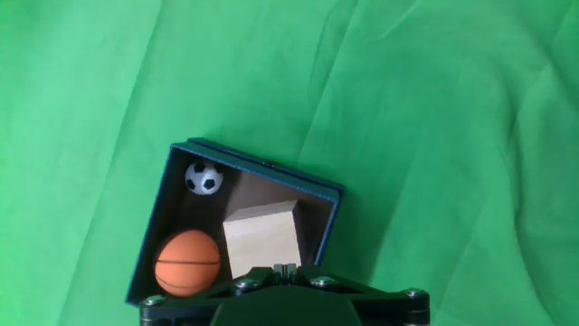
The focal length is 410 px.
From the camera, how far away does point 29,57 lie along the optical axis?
0.421 meters

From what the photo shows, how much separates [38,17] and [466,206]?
1.522ft

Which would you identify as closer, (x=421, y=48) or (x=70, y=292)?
(x=421, y=48)

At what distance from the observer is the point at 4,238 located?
43.7cm

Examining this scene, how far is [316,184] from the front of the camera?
1.216 ft

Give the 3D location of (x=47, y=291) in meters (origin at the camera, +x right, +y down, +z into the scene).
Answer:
(-0.260, 0.140, 0.436)

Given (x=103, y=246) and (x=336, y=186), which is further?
(x=103, y=246)

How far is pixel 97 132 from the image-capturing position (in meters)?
0.420

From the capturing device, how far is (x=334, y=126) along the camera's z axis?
39.6 cm

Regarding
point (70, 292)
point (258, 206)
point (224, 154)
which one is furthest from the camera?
point (70, 292)

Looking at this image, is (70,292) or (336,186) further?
(70,292)

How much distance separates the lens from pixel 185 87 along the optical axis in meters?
0.408

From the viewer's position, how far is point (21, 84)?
0.424m

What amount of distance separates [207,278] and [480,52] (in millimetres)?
323

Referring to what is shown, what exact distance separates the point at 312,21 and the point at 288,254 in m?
0.218

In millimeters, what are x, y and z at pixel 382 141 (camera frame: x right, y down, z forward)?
(87, -17, 393)

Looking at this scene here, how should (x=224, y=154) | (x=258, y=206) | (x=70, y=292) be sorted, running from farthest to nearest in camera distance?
(x=70, y=292)
(x=258, y=206)
(x=224, y=154)

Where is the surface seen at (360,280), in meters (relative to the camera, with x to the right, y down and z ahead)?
(0.067, 0.119, 0.402)

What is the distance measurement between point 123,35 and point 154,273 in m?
0.233

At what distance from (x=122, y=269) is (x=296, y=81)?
264 millimetres

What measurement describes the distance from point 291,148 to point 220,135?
73 millimetres

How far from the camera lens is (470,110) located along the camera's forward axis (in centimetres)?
38.2

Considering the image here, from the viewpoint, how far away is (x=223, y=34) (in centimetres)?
40.0
